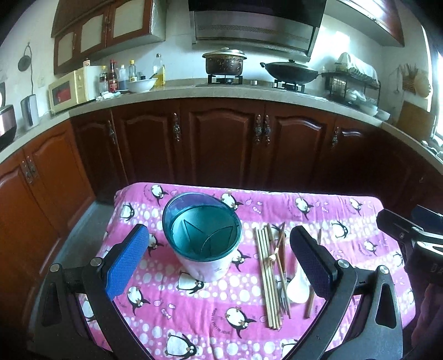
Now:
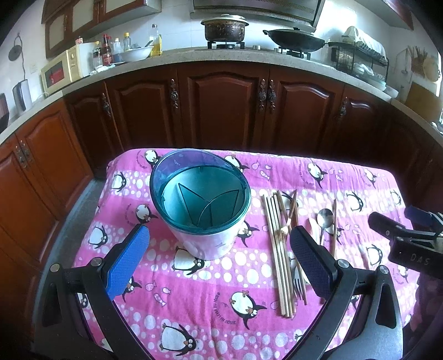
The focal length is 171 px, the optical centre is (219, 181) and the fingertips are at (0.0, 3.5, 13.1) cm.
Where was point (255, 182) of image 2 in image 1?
[249, 216]
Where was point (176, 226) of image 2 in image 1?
[182, 254]
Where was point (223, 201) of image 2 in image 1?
[220, 235]
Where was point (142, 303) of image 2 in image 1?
[150, 316]
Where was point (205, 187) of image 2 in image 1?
[205, 223]
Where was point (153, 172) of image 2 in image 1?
[164, 212]
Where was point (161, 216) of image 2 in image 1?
[170, 245]
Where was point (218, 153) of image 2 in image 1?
[216, 190]
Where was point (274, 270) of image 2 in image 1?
[263, 290]
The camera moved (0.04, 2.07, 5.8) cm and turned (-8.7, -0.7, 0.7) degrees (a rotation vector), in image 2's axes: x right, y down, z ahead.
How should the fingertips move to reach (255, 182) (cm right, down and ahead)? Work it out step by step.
Match in image 1: (249, 216)
Lens distortion: small
With the camera's turn undone = (249, 216) rotated by (8.7, 0.7, -0.7) degrees = (251, 189)
Parallax in y = 189 - 182 = 7 px, too small to triangulate
Estimated depth: about 36.2 cm
Right of the camera: about 7.9 cm
Down from the camera: about 0.3 cm
Offset = (right, down, depth) - fingertips = (7.9, 0.3, 36.2) - (0.0, 3.5, 13.1) = (7.9, -3.2, 23.1) cm
Would closing now pinch that exact spot? no
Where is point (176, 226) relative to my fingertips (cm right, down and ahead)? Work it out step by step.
Match in image 1: (182, 254)
Lens distortion: too large to triangulate
Estimated depth: about 17.2 cm
Right of the camera: about -4.5 cm
Down from the camera: about 4.8 cm
Offset = (right, down, depth) - fingertips = (-4.5, 4.8, 17.2) - (0.0, 3.5, 13.1) = (-4.5, 1.3, 4.1) cm
Would closing now pinch that exact spot? no
